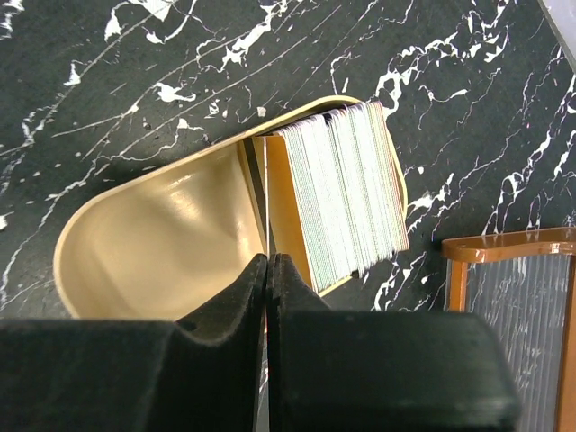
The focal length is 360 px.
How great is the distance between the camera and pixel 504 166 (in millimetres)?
316

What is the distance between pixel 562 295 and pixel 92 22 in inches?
17.98

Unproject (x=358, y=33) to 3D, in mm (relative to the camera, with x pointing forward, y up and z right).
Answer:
(242, 128, 48)

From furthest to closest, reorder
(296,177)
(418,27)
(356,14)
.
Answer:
(418,27) > (356,14) > (296,177)

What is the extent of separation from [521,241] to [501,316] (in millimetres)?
92

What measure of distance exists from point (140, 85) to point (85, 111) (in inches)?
1.25

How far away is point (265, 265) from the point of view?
0.124 metres

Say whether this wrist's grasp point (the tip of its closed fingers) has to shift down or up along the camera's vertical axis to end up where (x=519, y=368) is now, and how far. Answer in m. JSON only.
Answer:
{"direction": "down", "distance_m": 0.135}

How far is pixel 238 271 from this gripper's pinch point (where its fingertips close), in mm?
77

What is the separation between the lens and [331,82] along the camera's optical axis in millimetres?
238

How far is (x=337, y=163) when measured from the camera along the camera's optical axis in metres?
0.177

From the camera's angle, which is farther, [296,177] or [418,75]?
[418,75]

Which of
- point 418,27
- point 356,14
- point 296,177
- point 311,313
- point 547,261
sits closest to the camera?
point 311,313

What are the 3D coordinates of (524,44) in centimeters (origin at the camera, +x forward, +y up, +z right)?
(30.8, 15.4, 20.7)

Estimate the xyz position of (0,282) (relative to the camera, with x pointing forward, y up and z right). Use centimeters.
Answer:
(17.8, -3.2, -14.6)

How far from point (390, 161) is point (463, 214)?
15.1cm

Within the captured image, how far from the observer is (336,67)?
0.238 metres

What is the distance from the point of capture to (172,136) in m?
0.202

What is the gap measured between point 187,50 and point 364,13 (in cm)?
12.6

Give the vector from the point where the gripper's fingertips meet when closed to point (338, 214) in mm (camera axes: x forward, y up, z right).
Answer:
(32, 19, 34)

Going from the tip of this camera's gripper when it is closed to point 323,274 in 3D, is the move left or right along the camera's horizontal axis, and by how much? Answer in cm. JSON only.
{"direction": "right", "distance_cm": 2.6}

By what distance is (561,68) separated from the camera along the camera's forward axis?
33.1cm

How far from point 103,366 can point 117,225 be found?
0.178 meters

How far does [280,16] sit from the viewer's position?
0.719ft

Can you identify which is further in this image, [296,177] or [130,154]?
[130,154]

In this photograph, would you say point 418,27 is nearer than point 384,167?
No

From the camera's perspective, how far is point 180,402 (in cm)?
3.0
